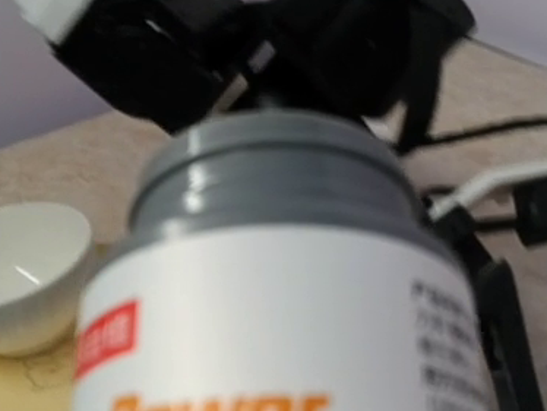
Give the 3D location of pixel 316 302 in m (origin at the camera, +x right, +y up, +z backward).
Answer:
(0.004, -0.009, -0.072)

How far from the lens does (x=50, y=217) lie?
48.4cm

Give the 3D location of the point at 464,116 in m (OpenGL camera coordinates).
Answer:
(0.180, 0.084, -0.690)

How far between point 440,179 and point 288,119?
52.1cm

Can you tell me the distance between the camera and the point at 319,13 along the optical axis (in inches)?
11.84

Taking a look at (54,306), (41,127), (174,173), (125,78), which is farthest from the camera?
(41,127)

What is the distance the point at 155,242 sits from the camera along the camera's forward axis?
0.08 meters

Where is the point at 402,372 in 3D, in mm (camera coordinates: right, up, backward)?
(13, -16, -72)

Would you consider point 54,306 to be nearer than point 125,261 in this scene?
No

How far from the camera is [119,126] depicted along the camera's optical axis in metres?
0.77

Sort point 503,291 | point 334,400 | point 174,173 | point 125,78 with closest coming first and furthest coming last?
point 334,400 < point 174,173 < point 503,291 < point 125,78

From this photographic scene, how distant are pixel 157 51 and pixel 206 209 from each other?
23.4cm

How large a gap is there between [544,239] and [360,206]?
0.27 meters

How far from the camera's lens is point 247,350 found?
70mm

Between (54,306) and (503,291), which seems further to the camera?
(54,306)

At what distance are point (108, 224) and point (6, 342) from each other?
0.641 feet

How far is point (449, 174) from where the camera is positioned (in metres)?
0.60

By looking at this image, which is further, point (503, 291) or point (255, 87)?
point (255, 87)

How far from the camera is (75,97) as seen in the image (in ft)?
2.73

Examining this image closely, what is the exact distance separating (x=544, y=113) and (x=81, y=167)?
0.44 metres

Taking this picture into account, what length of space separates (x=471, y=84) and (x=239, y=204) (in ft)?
2.35

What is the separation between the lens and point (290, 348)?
0.07 metres

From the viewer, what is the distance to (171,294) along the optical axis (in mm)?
75
